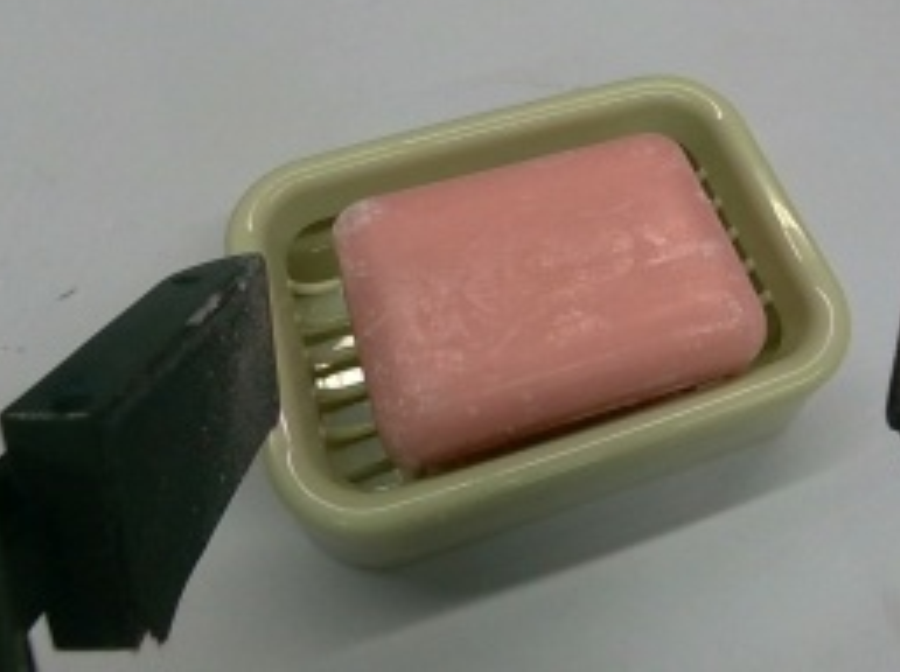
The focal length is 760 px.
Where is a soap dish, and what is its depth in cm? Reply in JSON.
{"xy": [379, 516], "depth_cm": 13.7}
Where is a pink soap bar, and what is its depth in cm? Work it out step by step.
Pixel: (551, 295)
Edge pixels: (359, 348), (723, 233)
Size in pixels = √((723 - 359)² + (348 - 233)²) = 382 px
Real size ≈ 7.4 cm
Distance = focal length · real size / size in pixels = 760 · 7.4 / 382 = 14.7 cm
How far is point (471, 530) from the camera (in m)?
0.154
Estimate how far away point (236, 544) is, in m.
0.163
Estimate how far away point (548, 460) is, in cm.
14.2
